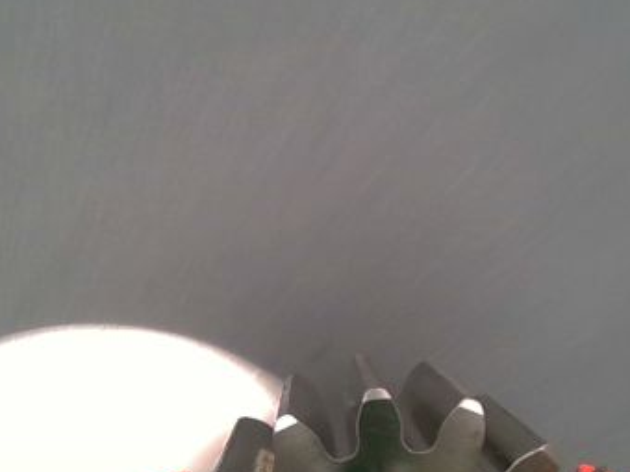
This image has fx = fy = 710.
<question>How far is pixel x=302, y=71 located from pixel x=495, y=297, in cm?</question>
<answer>6.8 cm</answer>
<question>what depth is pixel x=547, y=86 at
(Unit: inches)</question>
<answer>6.6 in</answer>
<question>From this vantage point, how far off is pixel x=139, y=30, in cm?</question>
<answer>16.2 cm</answer>
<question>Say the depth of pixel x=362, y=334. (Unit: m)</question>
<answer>0.162 m</answer>
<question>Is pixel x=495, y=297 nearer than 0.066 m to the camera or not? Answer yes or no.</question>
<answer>no</answer>
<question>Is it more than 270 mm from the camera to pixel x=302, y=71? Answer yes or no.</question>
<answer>no</answer>
